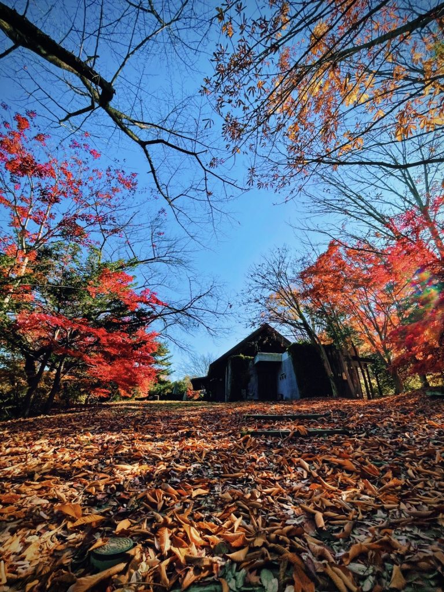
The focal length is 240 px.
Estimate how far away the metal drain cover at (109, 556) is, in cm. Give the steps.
Endpoints: (90, 562), (133, 541)
Physical size ≈ 35.2 cm
Size in the image = √((133 − 90)² + (562 − 541)²) = 48 px
Depth = focal length × physical size / size in the image = 240 × 35.2 / 48 = 176.0 cm
